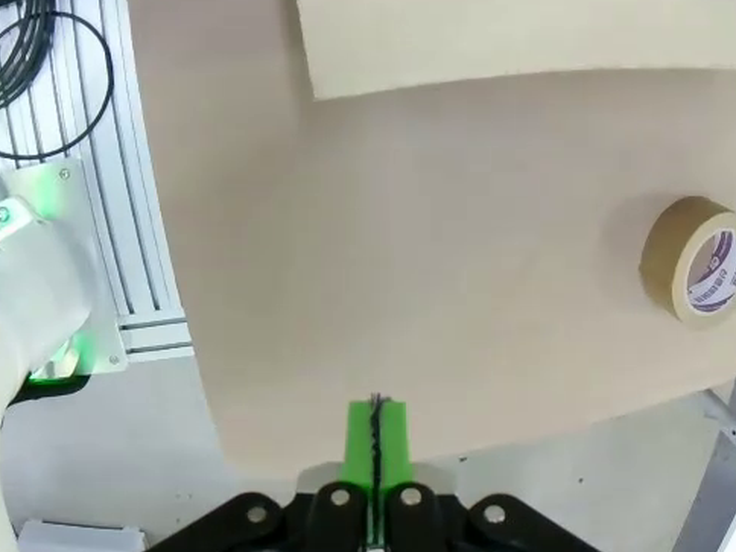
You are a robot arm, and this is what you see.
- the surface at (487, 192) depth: 15.8 in
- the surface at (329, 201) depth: 15.2 in
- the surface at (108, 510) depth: 61.2 in
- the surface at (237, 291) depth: 15.8 in
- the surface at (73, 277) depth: 18.8 in
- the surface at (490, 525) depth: 3.8 in
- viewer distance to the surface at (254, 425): 17.7 in
